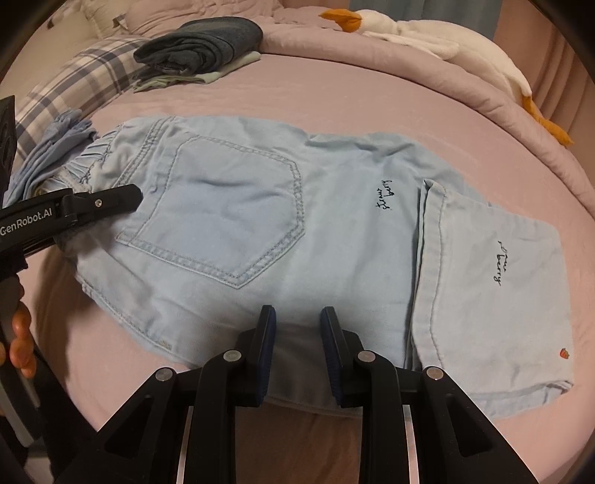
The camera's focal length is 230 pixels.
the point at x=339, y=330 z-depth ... 9.3 cm.
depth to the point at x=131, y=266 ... 11.8 cm.
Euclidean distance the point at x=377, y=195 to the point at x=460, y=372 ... 12.9 cm.
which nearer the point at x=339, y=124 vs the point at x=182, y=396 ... The point at x=182, y=396.
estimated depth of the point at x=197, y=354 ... 10.1 cm.
